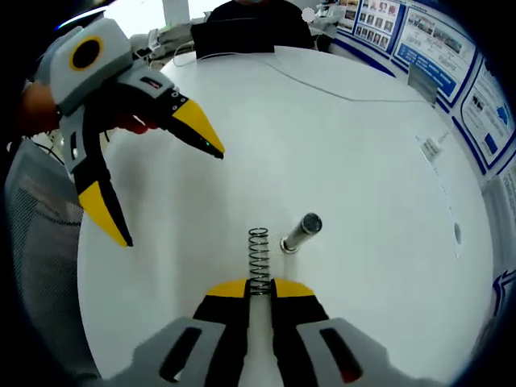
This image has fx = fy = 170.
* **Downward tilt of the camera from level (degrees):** 62 degrees
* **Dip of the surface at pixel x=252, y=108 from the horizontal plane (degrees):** 0 degrees
